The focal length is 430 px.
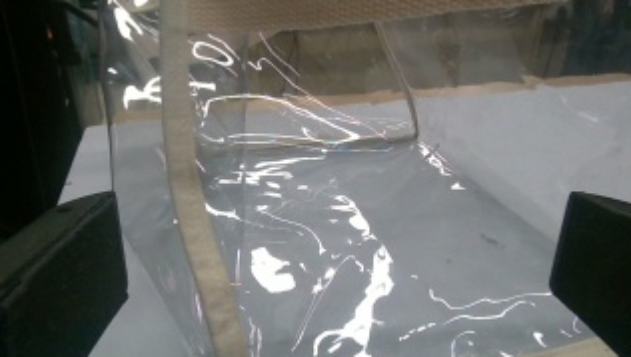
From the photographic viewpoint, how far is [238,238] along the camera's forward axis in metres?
0.253

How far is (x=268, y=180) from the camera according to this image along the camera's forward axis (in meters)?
0.320

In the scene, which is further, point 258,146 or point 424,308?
point 258,146

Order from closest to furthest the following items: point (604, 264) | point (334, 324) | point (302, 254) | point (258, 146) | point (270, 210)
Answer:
point (604, 264) < point (334, 324) < point (302, 254) < point (270, 210) < point (258, 146)

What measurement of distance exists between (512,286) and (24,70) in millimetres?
1318

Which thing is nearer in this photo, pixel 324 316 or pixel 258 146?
pixel 324 316

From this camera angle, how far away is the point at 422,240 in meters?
0.260

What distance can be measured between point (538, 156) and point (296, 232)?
0.241 m

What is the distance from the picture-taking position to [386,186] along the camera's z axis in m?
0.319

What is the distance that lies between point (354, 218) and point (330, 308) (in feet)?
0.267

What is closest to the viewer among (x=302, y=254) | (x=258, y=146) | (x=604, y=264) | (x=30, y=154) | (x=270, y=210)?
(x=604, y=264)

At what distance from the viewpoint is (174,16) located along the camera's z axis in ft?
0.525

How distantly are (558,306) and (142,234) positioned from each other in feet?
0.734

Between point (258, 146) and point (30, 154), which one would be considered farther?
point (30, 154)

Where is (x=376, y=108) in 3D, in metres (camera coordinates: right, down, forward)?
(0.064, -0.074, 0.474)

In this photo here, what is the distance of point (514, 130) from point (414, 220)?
0.216m

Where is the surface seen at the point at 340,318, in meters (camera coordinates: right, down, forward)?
(0.012, 0.067, 0.204)

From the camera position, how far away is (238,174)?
0.322m

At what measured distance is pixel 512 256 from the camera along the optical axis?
0.818 ft

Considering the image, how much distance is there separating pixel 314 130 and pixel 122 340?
263mm

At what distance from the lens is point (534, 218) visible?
29.0 centimetres

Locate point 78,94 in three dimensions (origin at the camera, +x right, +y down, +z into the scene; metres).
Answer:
(-0.802, -0.284, 1.434)

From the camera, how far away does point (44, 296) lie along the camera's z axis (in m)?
0.060
